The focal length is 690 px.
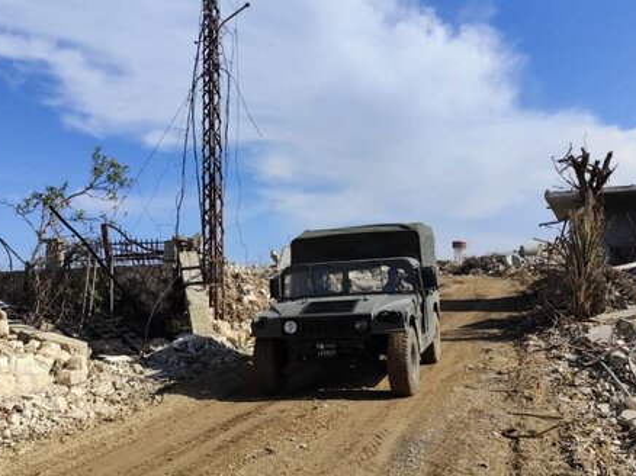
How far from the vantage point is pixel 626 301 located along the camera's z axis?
13642mm

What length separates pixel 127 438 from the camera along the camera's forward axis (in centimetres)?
753

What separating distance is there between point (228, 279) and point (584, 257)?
750 centimetres

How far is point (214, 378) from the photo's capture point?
10.6 m

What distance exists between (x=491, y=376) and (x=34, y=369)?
636cm

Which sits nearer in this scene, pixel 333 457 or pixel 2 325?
pixel 333 457

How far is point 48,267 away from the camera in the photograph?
13.5m

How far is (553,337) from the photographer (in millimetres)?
12001

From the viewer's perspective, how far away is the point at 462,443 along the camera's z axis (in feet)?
22.1

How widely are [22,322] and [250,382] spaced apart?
16.4 ft

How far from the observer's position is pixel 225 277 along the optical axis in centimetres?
1532

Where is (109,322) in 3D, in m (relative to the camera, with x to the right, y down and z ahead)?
(-4.13, 1.68, 13.45)

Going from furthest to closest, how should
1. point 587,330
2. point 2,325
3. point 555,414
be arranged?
point 587,330
point 2,325
point 555,414

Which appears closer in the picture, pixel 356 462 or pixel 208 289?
pixel 356 462

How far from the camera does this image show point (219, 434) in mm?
7426

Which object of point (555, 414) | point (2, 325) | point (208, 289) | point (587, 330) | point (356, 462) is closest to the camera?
point (356, 462)

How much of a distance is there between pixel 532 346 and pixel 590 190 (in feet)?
17.0

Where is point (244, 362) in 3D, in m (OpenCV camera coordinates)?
(-1.26, 2.12, 11.71)

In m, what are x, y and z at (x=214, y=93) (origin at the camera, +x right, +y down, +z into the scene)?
(-2.25, -3.13, 14.73)

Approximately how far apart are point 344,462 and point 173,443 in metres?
2.04

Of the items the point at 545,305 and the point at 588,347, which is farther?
the point at 545,305

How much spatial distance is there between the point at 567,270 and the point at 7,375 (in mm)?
10039

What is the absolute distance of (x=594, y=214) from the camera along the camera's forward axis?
1414 cm
